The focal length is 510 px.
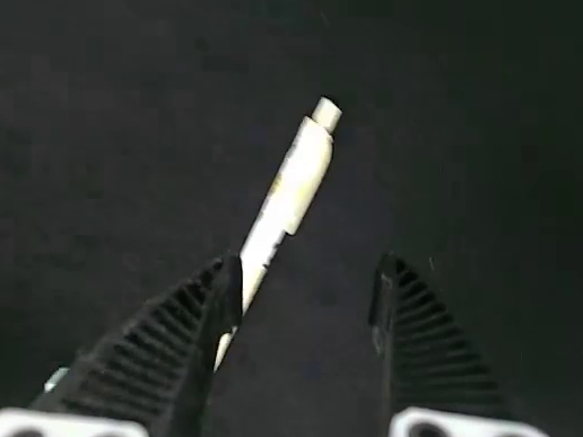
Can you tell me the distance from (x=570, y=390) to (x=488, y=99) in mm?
144

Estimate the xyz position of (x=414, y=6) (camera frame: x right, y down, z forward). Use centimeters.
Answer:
(5.7, -9.9, 23.3)

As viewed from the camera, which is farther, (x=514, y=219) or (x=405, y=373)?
(x=514, y=219)

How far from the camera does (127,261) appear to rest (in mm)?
267

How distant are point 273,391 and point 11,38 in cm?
22.6

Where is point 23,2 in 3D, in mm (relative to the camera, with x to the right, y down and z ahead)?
(-137, -110, 257)

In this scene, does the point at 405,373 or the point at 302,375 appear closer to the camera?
the point at 405,373

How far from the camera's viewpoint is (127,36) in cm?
25.2

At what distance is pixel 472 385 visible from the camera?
0.291 ft

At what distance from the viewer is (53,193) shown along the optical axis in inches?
10.47

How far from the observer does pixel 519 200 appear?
237mm

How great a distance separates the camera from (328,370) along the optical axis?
0.853 ft

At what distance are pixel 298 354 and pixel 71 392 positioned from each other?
183mm

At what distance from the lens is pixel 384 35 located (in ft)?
0.778

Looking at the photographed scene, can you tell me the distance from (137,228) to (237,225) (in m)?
0.053

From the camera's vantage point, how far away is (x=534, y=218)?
0.780 feet

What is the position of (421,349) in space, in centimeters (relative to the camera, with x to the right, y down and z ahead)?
(2.4, 2.4, 9.6)

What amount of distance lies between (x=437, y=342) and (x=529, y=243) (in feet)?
0.543

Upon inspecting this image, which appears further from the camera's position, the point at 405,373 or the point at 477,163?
the point at 477,163

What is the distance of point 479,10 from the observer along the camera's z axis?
9.03 inches

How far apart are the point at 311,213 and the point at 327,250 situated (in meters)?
0.020
